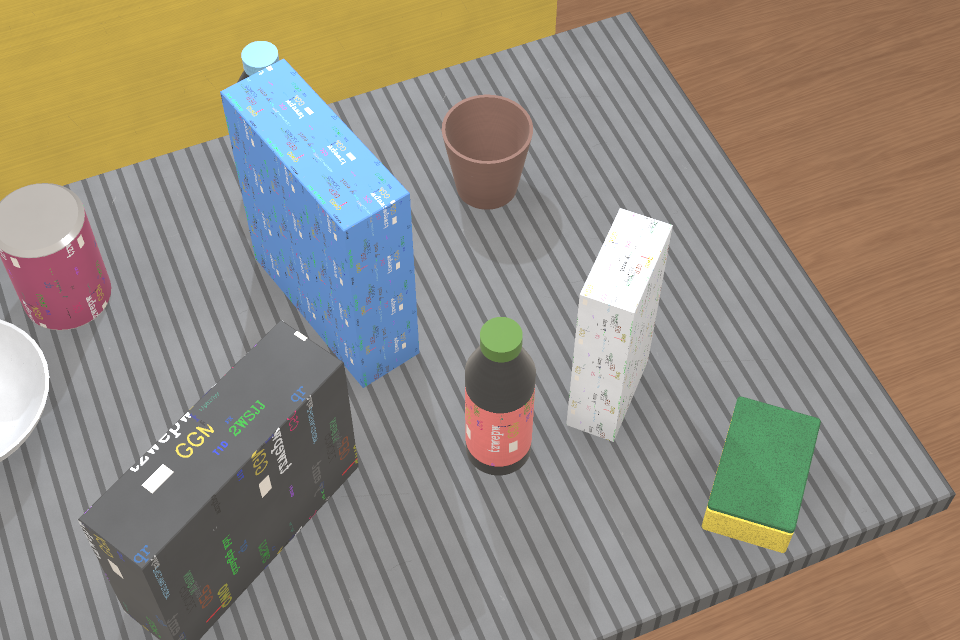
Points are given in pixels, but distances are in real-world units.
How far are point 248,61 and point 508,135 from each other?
0.782 ft

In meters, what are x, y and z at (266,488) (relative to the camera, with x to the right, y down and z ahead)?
(-0.149, 0.118, 1.018)

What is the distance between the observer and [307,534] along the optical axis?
1.109 meters

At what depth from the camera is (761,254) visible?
1258 mm

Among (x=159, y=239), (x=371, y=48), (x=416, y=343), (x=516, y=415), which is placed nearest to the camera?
(x=516, y=415)

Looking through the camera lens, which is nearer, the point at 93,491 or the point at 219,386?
the point at 219,386

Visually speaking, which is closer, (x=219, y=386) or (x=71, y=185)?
(x=219, y=386)

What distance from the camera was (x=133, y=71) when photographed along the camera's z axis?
1.468m

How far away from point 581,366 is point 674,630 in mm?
815

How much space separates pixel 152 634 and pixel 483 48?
32.79 inches

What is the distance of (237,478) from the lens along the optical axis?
0.971 metres

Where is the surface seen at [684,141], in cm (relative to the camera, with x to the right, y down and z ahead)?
(18.7, -16.3, 133.0)

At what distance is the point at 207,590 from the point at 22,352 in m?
0.277

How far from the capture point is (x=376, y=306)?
1.105m

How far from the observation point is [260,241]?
120.9 cm

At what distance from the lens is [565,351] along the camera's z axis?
1.202 metres

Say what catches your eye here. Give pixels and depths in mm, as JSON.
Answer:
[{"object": "box", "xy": [325, 220], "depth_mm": 1029}]

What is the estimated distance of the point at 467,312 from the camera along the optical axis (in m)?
1.224
